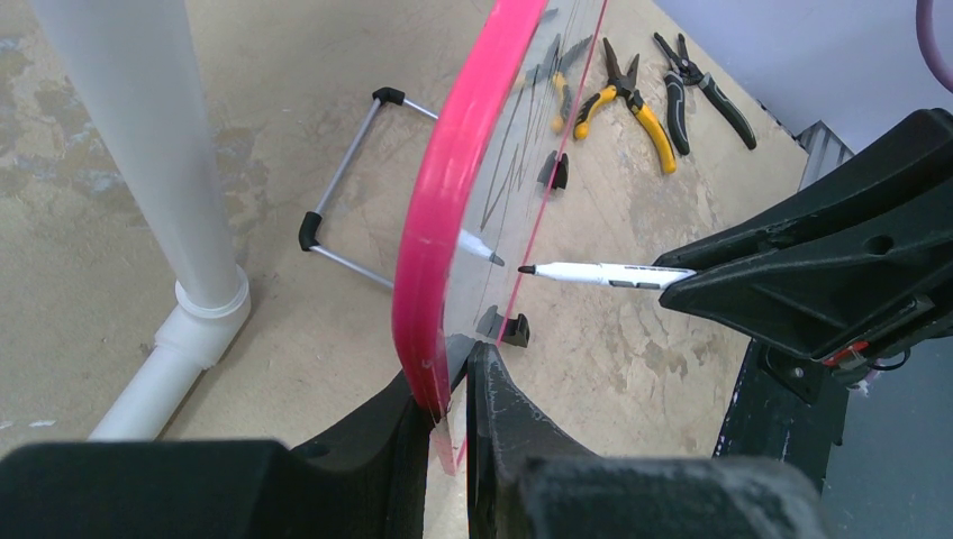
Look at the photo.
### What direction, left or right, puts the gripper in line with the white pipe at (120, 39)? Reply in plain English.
Left, no doubt.

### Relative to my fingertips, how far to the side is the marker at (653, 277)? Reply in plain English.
It comes to 0.082 m to the right.

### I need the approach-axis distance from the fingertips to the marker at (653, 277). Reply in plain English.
Roughly 0.057 m.

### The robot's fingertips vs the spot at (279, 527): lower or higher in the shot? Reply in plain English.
The robot's fingertips are higher in the shot.

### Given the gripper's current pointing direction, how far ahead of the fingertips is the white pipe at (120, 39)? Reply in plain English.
0.019 m in the pointing direction.

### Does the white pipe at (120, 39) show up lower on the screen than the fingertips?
No.

